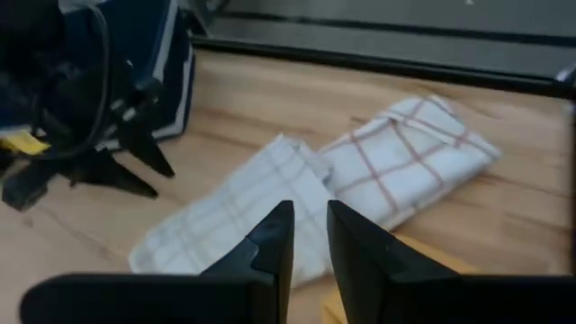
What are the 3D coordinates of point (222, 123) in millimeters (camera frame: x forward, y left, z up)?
(497, 107, 63)

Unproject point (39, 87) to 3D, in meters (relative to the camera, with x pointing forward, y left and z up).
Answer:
(0.257, 0.218, 0.065)

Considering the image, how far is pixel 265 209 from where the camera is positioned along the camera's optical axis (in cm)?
33.2

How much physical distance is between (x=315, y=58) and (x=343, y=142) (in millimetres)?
206

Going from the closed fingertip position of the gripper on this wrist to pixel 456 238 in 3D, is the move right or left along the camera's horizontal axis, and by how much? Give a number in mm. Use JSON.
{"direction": "right", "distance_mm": 176}

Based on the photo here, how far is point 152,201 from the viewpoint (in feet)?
1.46

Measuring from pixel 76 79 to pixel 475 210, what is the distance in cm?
42.5

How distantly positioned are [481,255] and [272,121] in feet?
1.07

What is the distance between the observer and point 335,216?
0.09 metres

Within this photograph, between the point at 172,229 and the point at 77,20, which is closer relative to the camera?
the point at 172,229

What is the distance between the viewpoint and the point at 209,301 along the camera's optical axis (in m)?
0.04

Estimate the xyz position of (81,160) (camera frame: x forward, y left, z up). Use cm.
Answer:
(26.9, 18.9, 0.0)

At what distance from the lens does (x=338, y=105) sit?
45.8cm

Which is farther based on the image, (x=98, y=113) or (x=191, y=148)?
(x=191, y=148)

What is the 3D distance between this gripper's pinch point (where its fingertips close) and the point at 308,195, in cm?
21.3

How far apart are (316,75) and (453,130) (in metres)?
0.25

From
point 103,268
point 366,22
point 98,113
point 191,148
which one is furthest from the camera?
point 366,22

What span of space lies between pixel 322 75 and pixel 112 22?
1.268ft

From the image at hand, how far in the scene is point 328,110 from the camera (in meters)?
0.46

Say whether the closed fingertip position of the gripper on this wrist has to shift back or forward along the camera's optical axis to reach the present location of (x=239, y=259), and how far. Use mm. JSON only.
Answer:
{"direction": "back", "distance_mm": 47}

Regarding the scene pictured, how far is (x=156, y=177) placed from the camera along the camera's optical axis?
46.7 cm

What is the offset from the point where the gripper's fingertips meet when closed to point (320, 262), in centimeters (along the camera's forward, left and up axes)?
(19.0, -2.5, -8.5)

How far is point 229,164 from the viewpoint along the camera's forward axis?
447 mm

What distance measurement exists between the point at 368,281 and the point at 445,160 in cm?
30.2

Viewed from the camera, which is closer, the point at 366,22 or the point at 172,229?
the point at 172,229

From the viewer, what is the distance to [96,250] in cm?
42.0

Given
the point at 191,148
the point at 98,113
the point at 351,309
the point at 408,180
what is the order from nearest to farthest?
the point at 351,309 → the point at 98,113 → the point at 408,180 → the point at 191,148
